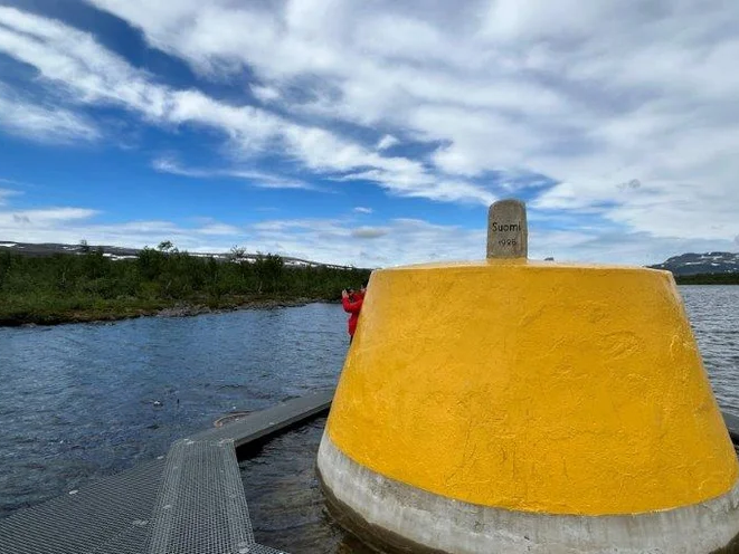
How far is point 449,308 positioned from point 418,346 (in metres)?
0.64

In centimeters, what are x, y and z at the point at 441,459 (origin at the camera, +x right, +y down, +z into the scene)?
(84, 213, 567)

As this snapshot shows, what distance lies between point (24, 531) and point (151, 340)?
24732mm

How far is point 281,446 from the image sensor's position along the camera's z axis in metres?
10.6

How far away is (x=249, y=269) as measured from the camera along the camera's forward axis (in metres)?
76.7

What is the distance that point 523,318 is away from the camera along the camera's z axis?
563 centimetres

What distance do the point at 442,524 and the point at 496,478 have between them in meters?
0.86

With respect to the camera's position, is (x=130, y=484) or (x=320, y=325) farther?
(x=320, y=325)

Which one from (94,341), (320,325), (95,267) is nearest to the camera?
(94,341)

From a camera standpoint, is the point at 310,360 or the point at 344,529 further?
the point at 310,360

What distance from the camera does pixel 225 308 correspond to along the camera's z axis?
53.4 m

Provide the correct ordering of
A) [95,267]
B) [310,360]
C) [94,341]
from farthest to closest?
[95,267] > [94,341] > [310,360]

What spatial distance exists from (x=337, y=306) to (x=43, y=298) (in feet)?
116

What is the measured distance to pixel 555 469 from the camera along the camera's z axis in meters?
5.20

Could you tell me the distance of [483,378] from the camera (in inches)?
222

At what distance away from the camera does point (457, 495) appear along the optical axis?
549cm

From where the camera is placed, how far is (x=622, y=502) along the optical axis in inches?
201

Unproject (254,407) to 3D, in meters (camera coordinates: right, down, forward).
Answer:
(-3.51, 3.99, 14.99)

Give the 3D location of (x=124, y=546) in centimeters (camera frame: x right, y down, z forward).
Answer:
(-292, 323, 588)

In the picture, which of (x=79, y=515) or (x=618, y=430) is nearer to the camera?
(x=618, y=430)

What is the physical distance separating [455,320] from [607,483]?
93.4 inches

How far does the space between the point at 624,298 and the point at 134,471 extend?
26.6 feet

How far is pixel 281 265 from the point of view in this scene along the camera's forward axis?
262ft
